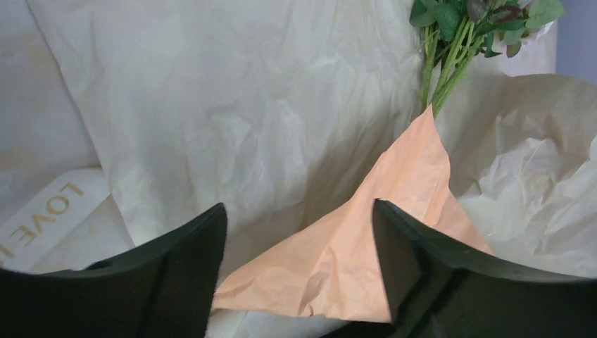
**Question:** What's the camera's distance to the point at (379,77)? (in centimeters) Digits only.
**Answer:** 30.3

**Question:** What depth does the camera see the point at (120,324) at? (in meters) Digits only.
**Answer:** 0.062

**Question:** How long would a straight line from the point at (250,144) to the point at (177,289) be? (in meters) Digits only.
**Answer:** 0.150

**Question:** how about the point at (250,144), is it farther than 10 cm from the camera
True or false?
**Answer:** True

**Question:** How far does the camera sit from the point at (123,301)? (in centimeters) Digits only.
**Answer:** 6.2

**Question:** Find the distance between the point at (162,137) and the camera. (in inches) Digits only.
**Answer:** 7.6

